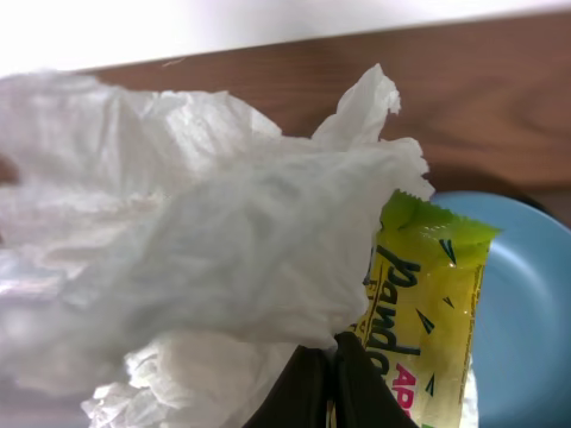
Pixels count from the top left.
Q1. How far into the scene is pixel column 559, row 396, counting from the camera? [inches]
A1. 10.3

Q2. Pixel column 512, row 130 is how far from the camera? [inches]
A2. 12.9

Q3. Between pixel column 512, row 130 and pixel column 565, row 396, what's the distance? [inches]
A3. 8.7

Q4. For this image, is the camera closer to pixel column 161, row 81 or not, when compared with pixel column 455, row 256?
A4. No

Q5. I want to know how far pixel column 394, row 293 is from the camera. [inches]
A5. 3.6

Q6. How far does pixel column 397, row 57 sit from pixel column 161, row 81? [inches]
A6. 9.1

